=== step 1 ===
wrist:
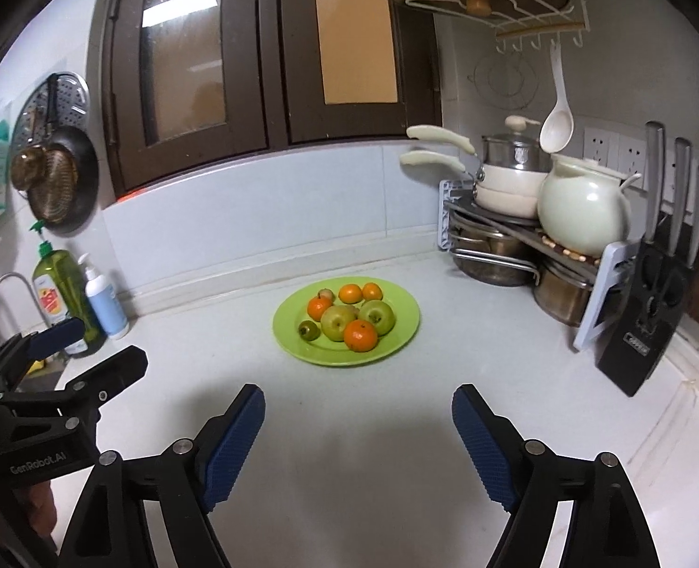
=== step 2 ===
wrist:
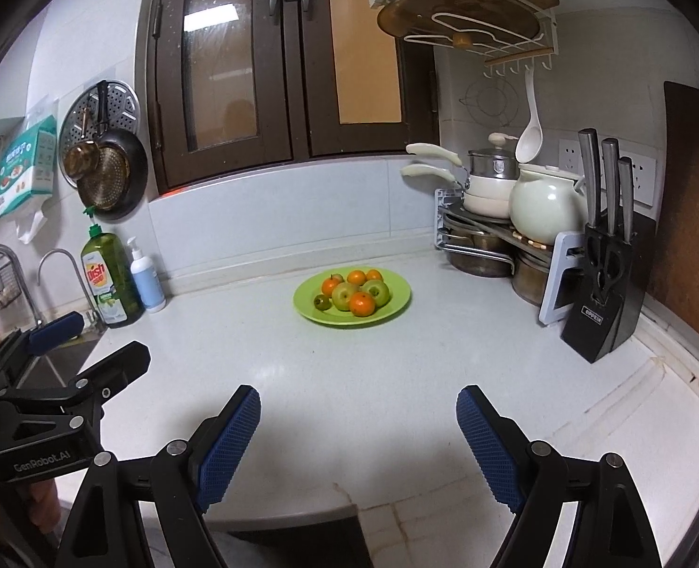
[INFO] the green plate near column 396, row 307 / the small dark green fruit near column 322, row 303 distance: 0.13m.
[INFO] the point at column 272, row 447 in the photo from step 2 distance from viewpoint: 0.28m.
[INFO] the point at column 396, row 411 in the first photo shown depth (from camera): 0.29m.
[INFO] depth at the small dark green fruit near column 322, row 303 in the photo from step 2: 0.52m.
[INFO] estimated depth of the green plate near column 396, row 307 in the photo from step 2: 0.49m.
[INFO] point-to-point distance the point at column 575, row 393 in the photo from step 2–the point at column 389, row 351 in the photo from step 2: 0.28m.
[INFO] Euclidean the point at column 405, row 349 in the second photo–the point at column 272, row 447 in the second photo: 0.23m.
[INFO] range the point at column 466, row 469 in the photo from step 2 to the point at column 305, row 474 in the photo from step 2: 0.16m.
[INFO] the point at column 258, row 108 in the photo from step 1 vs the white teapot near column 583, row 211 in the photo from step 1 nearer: The white teapot near column 583, row 211 in the photo from step 1.
